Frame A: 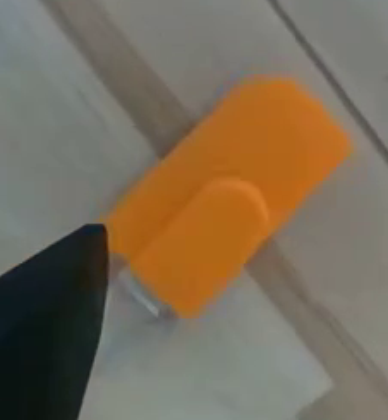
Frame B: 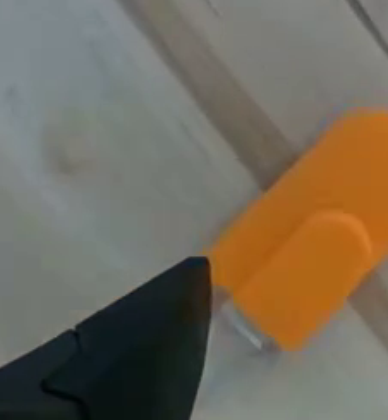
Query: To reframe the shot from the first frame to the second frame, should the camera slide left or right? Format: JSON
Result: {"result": "left"}
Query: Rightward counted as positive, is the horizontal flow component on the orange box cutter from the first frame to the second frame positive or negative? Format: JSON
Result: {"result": "positive"}
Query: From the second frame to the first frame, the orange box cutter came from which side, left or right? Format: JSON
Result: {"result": "right"}
